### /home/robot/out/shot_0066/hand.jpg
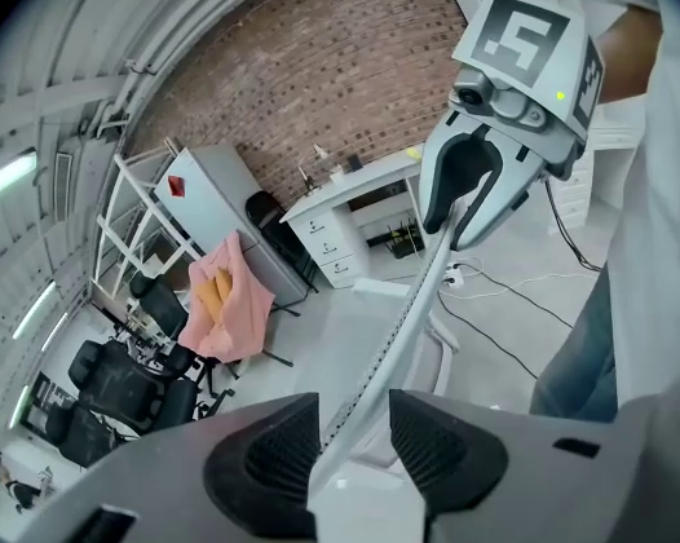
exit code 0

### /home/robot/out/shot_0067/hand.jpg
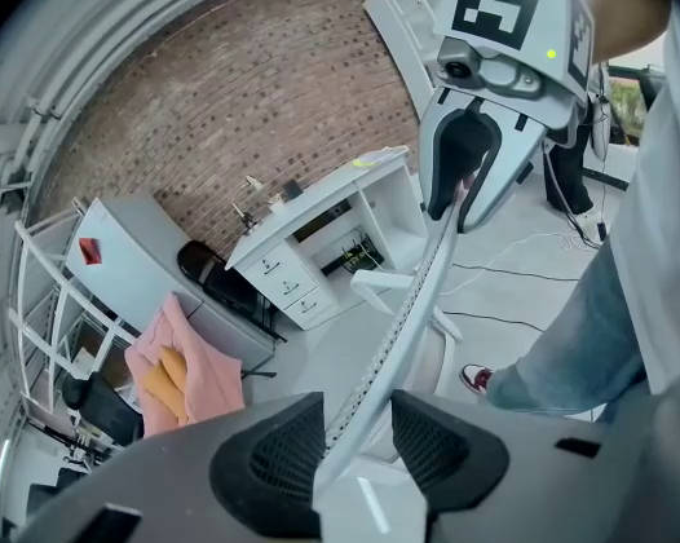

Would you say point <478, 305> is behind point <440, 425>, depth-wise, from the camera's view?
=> Yep
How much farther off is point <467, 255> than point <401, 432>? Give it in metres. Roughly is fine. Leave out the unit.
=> 1.04
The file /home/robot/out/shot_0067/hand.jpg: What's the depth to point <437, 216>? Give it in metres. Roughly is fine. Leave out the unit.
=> 0.16
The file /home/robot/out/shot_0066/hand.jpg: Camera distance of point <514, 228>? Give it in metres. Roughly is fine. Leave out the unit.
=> 1.14
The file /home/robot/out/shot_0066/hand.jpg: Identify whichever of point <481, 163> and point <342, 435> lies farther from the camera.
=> point <481, 163>
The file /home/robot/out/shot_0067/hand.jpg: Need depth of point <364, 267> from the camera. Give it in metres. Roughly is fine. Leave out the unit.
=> 1.55
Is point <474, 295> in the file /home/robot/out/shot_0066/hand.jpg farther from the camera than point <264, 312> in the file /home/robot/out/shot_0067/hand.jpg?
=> Nope
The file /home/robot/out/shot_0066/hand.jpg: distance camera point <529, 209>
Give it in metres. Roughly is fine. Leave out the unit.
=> 1.15
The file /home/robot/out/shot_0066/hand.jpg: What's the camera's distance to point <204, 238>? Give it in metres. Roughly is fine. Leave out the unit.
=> 1.38
